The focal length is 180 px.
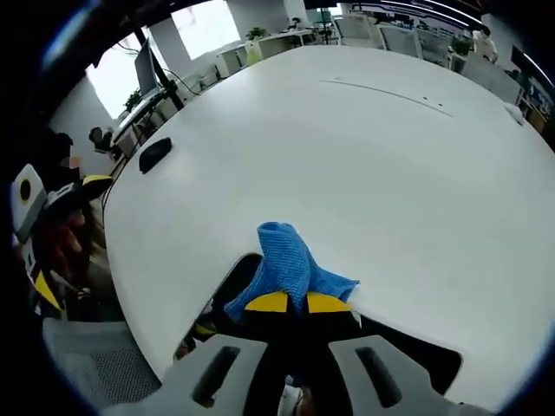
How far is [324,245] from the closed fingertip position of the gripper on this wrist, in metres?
0.04

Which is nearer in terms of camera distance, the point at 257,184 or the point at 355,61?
the point at 257,184

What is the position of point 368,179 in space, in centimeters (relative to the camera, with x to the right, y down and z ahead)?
(8.6, -3.2, 17.6)

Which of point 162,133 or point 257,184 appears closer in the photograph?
point 257,184

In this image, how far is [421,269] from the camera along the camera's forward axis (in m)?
0.12

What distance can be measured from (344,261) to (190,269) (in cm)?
15.3

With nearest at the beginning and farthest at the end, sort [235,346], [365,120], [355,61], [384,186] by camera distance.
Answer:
[235,346] < [384,186] < [365,120] < [355,61]

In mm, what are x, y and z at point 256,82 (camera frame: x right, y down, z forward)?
(-87, -380, 441)

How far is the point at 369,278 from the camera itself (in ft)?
0.42

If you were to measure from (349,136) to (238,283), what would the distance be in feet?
0.71

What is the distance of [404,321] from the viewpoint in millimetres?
99

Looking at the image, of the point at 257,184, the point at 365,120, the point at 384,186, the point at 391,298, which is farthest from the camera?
the point at 365,120

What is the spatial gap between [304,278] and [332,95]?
0.34 meters

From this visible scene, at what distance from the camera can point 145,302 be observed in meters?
0.16

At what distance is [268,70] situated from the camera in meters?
0.51

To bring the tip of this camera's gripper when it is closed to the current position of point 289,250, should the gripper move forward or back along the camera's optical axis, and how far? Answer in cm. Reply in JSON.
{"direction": "back", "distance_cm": 2.5}

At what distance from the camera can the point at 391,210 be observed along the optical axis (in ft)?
0.50

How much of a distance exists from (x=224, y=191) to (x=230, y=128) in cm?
15.7

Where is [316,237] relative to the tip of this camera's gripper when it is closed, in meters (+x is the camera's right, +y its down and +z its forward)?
(0.015, -0.032, 0.030)

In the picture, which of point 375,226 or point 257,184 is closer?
point 375,226

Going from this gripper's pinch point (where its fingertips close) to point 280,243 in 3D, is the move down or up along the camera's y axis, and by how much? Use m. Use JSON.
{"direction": "up", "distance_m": 0.036}

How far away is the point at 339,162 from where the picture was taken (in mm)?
197

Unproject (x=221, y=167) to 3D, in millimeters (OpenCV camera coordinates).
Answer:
(-90, -60, 240)

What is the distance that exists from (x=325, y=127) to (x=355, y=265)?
19.1cm

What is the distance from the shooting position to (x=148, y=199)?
0.26m

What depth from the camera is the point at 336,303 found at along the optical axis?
0.08 metres

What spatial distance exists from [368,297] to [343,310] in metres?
0.06
